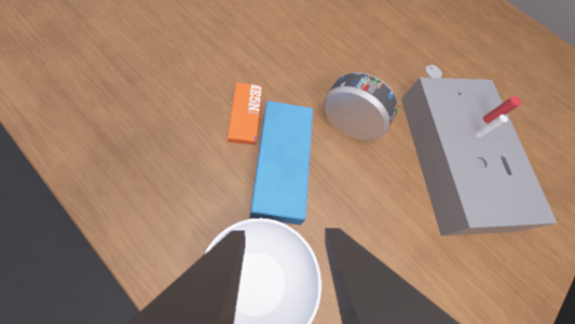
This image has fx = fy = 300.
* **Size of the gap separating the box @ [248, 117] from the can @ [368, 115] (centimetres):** 8.1
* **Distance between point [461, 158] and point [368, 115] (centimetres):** 12.2
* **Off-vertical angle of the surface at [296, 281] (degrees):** 38
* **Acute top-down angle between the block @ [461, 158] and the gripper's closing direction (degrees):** 87
